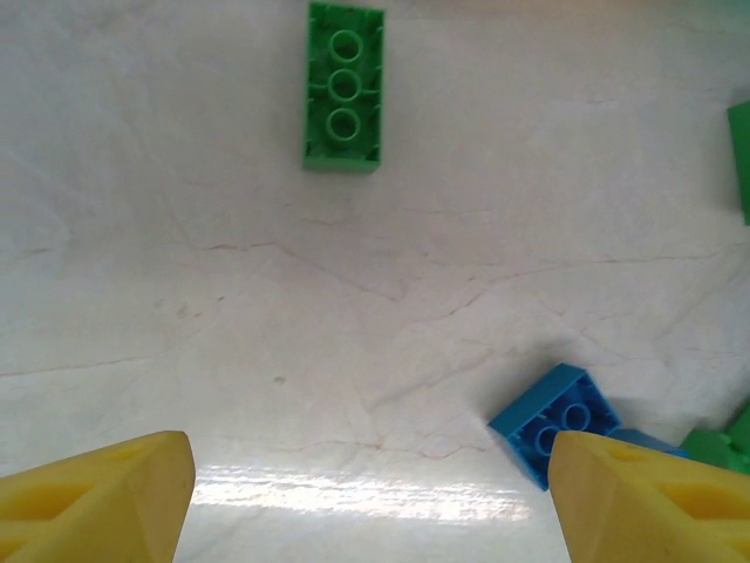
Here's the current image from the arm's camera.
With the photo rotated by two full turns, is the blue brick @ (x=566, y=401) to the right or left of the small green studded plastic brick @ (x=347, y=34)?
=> Right
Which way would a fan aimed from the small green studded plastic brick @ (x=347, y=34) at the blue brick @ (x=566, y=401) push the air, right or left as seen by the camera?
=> Right
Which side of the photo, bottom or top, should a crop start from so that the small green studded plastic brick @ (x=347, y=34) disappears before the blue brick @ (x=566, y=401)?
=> Top
